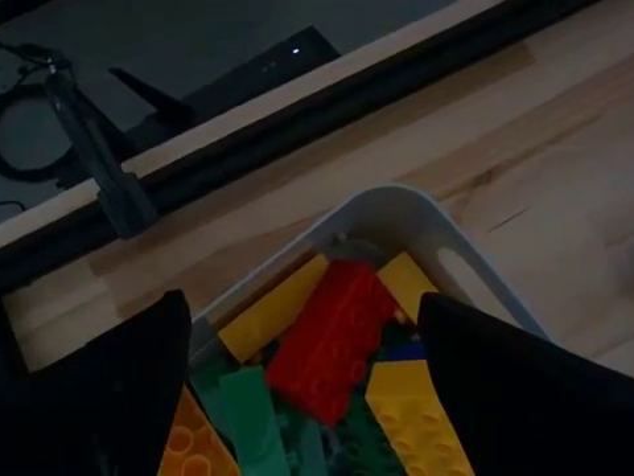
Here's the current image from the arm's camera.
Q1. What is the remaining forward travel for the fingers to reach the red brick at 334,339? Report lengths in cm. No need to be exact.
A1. 5

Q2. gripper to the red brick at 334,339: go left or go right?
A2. right

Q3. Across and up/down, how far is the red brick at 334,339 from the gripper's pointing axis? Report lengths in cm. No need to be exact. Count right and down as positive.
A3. 1, 4

